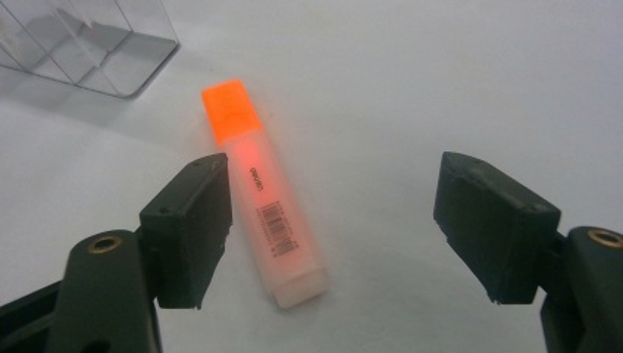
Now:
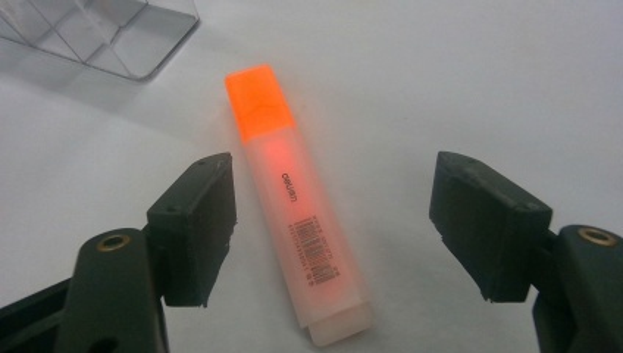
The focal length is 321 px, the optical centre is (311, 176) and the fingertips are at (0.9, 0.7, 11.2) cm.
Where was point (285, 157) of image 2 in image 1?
[253, 154]
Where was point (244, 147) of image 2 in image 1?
[219, 148]
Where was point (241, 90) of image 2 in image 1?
[215, 101]
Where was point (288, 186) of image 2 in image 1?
[256, 177]
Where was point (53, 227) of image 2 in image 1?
[51, 228]
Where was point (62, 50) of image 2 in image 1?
[56, 74]
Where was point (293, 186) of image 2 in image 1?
[259, 177]
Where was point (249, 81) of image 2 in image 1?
[222, 93]
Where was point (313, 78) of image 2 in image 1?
[280, 90]
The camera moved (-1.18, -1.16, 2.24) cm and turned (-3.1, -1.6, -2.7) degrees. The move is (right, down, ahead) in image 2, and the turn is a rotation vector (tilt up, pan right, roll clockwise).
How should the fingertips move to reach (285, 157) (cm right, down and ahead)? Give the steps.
Same point in image 1: (253, 154)
Lens distortion: small
With the camera's turn undone = (253, 154) rotated by (3.1, 1.6, 2.7) degrees = (263, 134)
Parallax in y = 134 − 157 = -23 px
Pixels from centre = 134 − 176 = -42 px
Depth = (focal length × move down − pixels from centre × move ahead) / parallax = (321 × (-1.16) − (-42) × 2.24) / (-23) = (-372.36 − (-94.08)) / (-23) = -278.28 / (-23) = 12.1 cm
Right of the camera = (x − centre x) × depth / focal length = (285 − 311) × 12.1 / 321 = -1.0 cm
Down from the camera = (y − centre y) × depth / focal length = (157 − 176) × 12.1 / 321 = -0.7 cm
Offset = (right, down, depth) − fingertips = (-1.0, -0.7, 12.1) − (0.9, 0.7, 11.2) = (-1.9, -1.4, 0.9) cm
If I closed now, would that point be between the fingertips? maybe
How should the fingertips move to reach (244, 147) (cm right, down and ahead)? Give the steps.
Same point in image 1: (219, 148)
Lens distortion: small
With the camera's turn undone = (219, 148) rotated by (3.1, 1.6, 2.7) degrees = (230, 127)
Parallax in y = 127 − 147 = -20 px
Pixels from centre = 127 − 176 = -49 px
Depth = (focal length × move down − pixels from centre × move ahead) / parallax = (321 × (-1.16) − (-49) × 2.24) / (-20) = (-372.36 − (-109.76)) / (-20) = -262.6 / (-20) = 13.1 cm
Right of the camera = (x − centre x) × depth / focal length = (244 − 311) × 13.1 / 321 = -2.7 cm
Down from the camera = (y − centre y) × depth / focal length = (147 − 176) × 13.1 / 321 = -1.2 cm
Offset = (right, down, depth) − fingertips = (-2.7, -1.2, 13.1) − (0.9, 0.7, 11.2) = (-3.6, -1.9, 1.9) cm
If I closed now, would that point be between the fingertips? no
